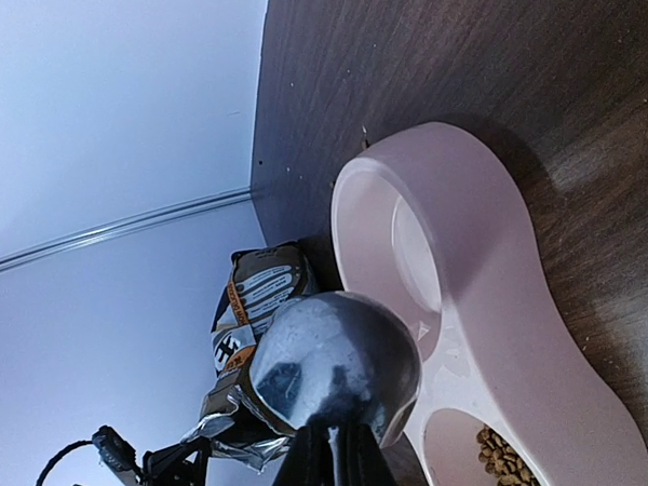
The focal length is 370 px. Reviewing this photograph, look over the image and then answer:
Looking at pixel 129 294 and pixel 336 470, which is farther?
pixel 129 294

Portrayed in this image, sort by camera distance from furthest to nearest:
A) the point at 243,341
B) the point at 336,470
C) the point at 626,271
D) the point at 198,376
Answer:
the point at 198,376, the point at 243,341, the point at 626,271, the point at 336,470

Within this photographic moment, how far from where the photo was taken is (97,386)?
70.7cm

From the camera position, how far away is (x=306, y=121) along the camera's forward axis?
1.345ft

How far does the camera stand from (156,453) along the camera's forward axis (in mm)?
358

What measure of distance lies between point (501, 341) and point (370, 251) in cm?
13.8

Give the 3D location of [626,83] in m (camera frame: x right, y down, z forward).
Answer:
(0.111, -0.059, 0.093)

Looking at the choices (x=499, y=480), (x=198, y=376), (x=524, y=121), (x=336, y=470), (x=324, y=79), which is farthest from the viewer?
(x=198, y=376)

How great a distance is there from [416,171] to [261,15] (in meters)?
0.45

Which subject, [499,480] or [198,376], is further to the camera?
[198,376]

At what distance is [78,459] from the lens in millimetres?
622

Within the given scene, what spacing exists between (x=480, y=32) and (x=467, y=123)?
2.00 inches

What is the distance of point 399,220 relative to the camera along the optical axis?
258mm

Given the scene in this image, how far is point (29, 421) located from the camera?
2.054ft

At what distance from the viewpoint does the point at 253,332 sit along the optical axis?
1.391ft

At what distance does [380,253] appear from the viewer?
10.76 inches

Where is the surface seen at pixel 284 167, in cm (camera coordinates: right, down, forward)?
(-6.0, -11.4, 54.7)

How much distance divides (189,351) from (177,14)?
0.69m

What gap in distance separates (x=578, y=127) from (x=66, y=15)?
1.848ft

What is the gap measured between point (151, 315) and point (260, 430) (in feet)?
1.75

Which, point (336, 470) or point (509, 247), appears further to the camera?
point (509, 247)

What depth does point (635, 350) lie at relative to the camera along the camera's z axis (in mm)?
112

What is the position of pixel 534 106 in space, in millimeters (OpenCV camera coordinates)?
(94, -62, 138)
